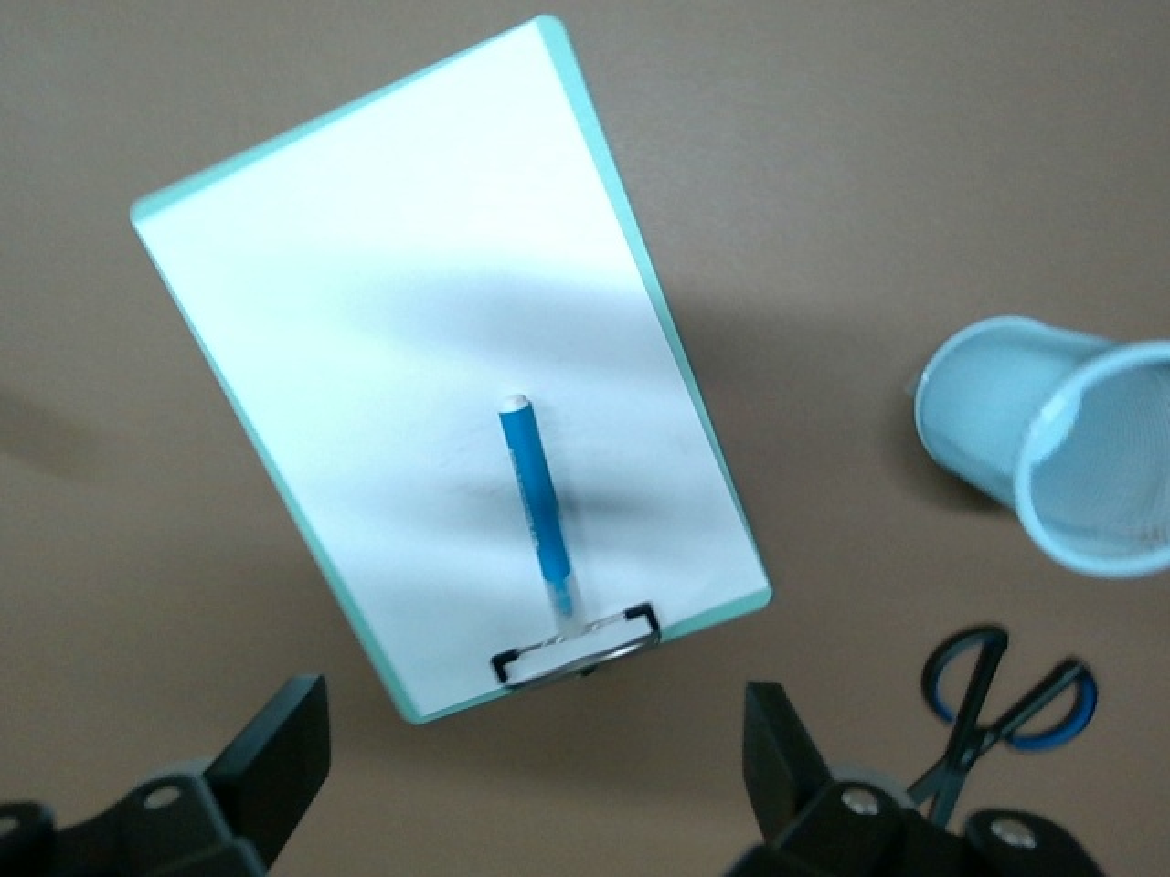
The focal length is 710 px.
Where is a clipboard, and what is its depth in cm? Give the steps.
Position in the image: (421, 256)
Endpoints: (275, 483), (666, 305)
Size in pixels = √((666 − 275)² + (483 − 305)²) = 430 px
Actual size ≈ 22.2 cm
Distance from the camera = focal length × actual size ÷ size in pixels = 710 × 22.2 ÷ 430 = 36.7 cm
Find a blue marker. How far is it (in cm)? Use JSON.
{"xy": [518, 419], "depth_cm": 34.5}
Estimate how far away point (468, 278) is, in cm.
34.0
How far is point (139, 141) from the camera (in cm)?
32.6
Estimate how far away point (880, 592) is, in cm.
38.3
